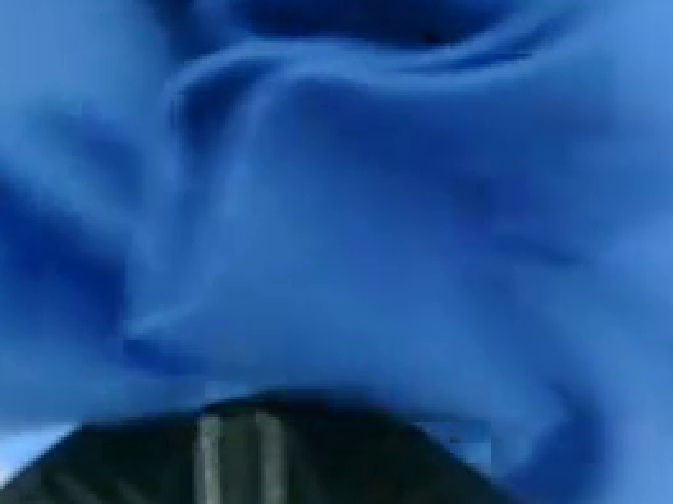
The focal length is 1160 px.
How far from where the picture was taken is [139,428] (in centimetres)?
12.1

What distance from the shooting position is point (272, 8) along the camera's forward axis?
114 millimetres

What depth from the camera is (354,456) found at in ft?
0.376

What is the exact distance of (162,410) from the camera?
12.5 cm

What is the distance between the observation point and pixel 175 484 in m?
0.113
